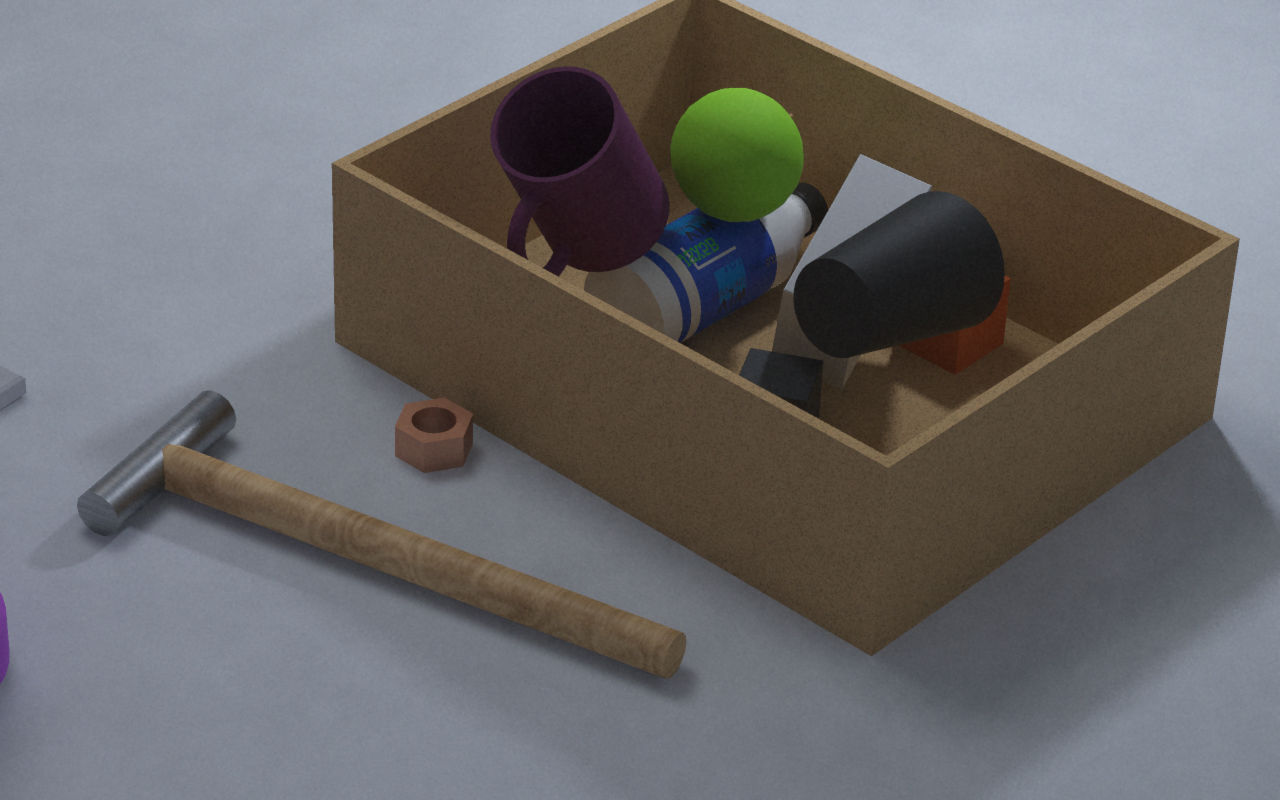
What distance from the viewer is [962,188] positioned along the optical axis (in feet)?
6.913

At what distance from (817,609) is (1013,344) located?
0.941ft

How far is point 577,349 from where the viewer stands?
6.349ft

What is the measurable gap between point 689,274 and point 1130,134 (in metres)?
0.390

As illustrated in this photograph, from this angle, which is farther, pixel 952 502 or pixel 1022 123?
pixel 1022 123

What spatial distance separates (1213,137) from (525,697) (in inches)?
27.78

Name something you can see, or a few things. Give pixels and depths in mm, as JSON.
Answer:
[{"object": "hammer", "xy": [362, 539], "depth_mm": 1903}, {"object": "mug", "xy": [591, 198], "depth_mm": 1983}]

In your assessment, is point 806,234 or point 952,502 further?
point 806,234

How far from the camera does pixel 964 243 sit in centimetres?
192.6

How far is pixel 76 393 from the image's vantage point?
2038 mm

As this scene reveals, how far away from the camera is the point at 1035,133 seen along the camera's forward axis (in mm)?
2303

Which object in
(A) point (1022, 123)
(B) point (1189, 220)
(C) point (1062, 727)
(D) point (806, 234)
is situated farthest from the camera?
(A) point (1022, 123)

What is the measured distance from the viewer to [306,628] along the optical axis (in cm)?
187.5

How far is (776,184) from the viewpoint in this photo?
2.046m

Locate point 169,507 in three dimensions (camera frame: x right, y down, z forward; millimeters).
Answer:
(-252, 58, 1955)

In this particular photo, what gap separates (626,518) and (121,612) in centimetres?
27.6

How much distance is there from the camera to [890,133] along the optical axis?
2.129 metres

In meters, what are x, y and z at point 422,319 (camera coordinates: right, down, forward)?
(-0.120, -0.045, 2.020)
